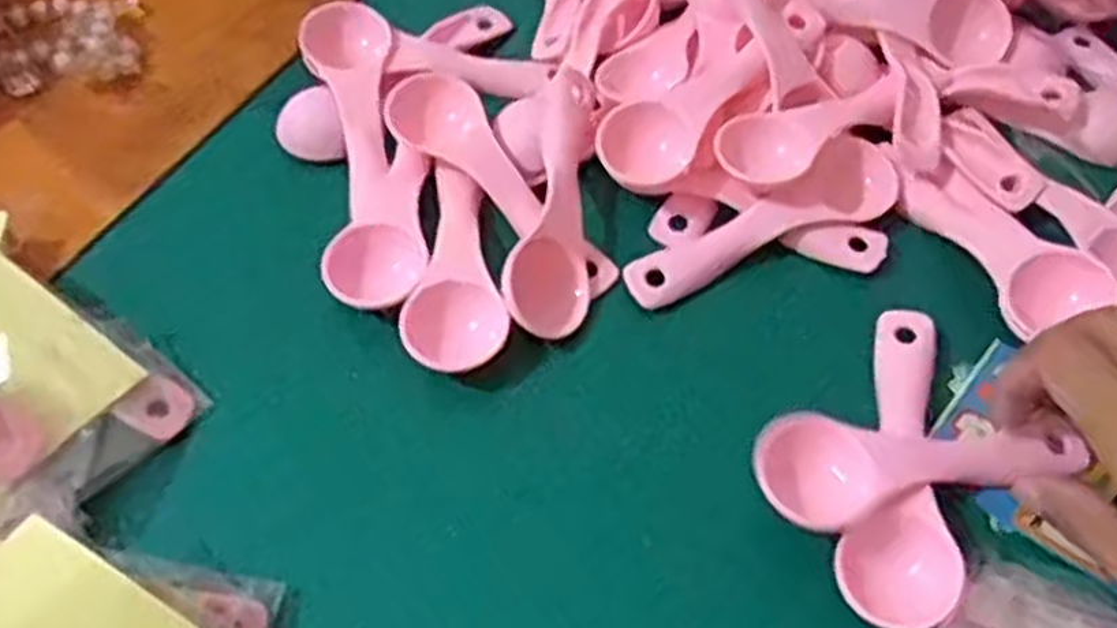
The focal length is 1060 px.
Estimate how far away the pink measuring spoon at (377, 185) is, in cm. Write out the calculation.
Edge pixels: (351, 1), (383, 310)
Physical size across the view ~ 12.0 cm
Size in the image = sqrt((383 - 351)**2 + (310 - 1)**2) = 311 px
Distance from the camera = focal length * physical size / size in the image = 1060 * 12.0 / 311 = 40.9 cm
